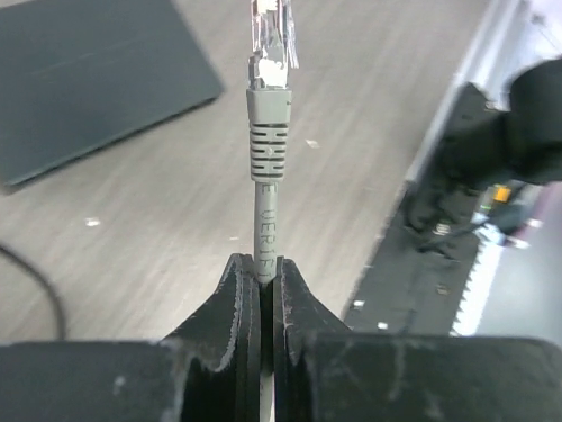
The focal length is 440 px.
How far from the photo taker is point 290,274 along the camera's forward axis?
120mm

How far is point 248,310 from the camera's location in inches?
3.75

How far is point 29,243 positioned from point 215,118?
15.4 centimetres

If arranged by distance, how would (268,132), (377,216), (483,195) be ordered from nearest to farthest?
(268,132), (377,216), (483,195)

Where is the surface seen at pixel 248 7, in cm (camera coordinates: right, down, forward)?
(-2.7, -17.3, 37.4)

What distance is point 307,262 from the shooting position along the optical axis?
0.345 meters

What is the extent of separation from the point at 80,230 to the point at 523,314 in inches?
16.51

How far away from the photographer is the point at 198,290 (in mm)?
299

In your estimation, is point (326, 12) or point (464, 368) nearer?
point (464, 368)

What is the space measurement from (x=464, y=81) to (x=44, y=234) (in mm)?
442

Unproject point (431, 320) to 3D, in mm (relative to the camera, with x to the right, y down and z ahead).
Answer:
(131, 96, 388)

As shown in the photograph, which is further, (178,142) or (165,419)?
(178,142)

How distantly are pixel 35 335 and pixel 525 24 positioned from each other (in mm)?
648

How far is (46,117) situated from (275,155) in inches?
8.14

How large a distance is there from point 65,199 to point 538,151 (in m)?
0.337

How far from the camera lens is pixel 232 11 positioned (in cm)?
36.5

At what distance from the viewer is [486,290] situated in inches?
16.88

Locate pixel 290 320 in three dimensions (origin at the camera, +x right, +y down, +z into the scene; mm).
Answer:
(2, 22, 88)

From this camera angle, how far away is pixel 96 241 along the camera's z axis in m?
0.276

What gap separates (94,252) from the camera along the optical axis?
0.274 meters

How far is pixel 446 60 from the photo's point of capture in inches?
19.10

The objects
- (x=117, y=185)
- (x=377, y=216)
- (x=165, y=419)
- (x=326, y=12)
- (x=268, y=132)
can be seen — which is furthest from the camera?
(x=326, y=12)

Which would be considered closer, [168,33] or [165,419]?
[165,419]
